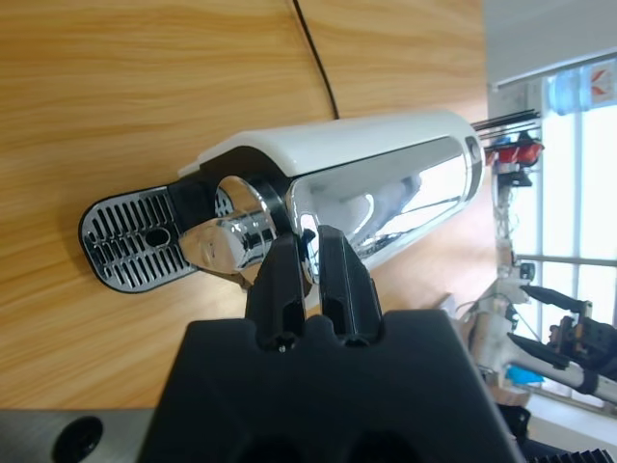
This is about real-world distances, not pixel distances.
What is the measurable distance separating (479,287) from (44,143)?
36.55 inches

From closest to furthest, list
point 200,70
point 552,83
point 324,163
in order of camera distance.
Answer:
1. point 324,163
2. point 200,70
3. point 552,83

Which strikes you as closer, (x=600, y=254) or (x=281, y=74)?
(x=281, y=74)

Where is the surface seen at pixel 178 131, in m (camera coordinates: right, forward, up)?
(-0.131, 0.276, 0.114)

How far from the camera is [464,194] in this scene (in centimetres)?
21.5

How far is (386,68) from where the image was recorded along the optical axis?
18.18 inches

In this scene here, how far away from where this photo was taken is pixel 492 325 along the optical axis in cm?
54.5

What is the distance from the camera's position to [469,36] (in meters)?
0.632

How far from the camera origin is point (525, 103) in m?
1.694

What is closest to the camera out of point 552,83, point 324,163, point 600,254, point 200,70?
point 324,163

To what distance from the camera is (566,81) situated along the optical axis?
1.494 m

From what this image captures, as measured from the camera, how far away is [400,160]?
166mm

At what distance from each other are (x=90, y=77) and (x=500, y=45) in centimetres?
210.1

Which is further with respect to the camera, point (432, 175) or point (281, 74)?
point (281, 74)

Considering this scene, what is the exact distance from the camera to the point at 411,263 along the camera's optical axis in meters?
0.568

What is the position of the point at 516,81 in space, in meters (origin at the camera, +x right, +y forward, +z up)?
(1.211, 1.696, 1.013)

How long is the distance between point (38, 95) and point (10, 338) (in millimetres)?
186

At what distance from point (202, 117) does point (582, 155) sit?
213.7 centimetres

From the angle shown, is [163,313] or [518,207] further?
[518,207]

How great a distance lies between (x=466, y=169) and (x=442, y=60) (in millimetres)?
504

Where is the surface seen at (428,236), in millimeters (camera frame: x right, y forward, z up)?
(240, 602, 28)

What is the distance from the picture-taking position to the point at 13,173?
20.4cm

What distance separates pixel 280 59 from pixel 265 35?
0.028 metres
